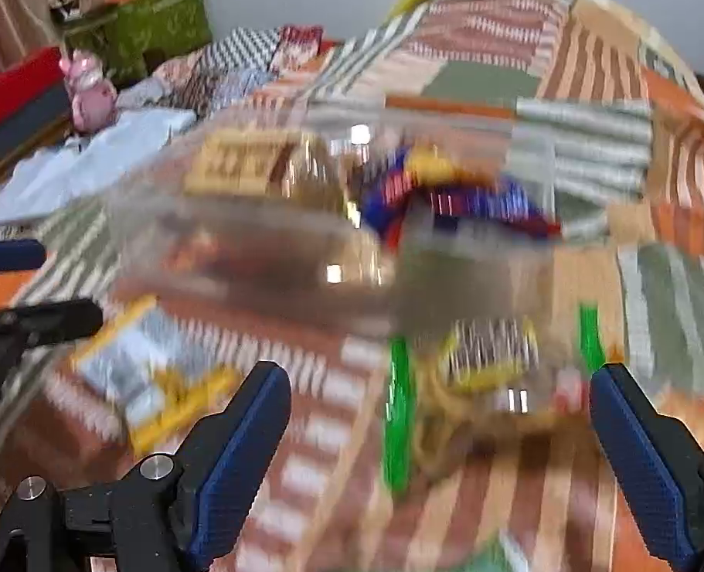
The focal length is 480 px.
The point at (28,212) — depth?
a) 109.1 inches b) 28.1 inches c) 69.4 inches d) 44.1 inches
b
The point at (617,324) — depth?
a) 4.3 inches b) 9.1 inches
b
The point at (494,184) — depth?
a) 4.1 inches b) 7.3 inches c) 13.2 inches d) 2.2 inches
b
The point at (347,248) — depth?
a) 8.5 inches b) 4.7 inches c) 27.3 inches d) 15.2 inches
a
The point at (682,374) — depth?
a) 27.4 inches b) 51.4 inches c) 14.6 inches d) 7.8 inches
d
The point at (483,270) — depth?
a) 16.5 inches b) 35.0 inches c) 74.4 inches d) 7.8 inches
d
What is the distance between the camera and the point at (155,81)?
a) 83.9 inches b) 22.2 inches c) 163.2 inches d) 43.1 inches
d
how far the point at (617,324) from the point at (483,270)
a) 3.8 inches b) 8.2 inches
a
